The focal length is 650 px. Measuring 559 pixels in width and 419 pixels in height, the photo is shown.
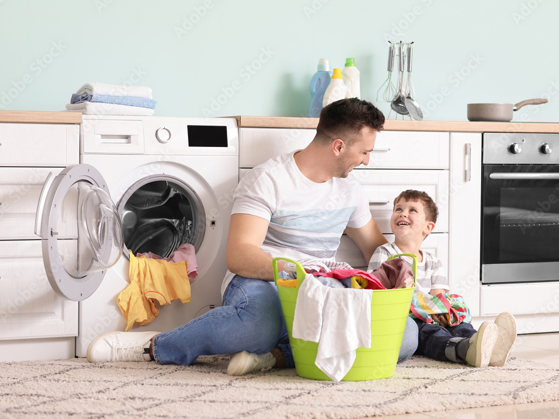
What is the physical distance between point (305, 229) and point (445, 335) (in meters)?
0.60

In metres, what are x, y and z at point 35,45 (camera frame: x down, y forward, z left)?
(-0.69, 2.70, 1.02)

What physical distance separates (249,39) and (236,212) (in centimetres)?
112

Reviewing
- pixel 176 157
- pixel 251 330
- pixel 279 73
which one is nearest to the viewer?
pixel 251 330

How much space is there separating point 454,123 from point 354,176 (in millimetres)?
521

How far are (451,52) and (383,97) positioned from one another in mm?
451

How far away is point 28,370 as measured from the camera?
2.05 m

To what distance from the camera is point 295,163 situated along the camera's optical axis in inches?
89.4

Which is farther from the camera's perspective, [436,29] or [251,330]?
[436,29]

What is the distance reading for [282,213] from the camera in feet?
7.26

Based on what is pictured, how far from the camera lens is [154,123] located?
7.66 ft

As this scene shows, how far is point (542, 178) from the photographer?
9.02 feet

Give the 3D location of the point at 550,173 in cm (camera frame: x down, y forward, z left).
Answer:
(-15, 276, -115)

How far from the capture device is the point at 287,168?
225 centimetres

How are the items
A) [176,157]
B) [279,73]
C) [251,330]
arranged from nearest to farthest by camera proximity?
[251,330]
[176,157]
[279,73]

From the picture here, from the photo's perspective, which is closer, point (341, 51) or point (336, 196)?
point (336, 196)

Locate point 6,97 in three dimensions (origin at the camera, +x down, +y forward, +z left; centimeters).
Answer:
(-46, 268, 113)

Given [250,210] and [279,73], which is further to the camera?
[279,73]

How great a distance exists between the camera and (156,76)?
112 inches

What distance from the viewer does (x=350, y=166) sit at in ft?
7.34

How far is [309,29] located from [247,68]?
36 cm

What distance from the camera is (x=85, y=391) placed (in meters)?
1.77

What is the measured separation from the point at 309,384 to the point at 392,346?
27 cm
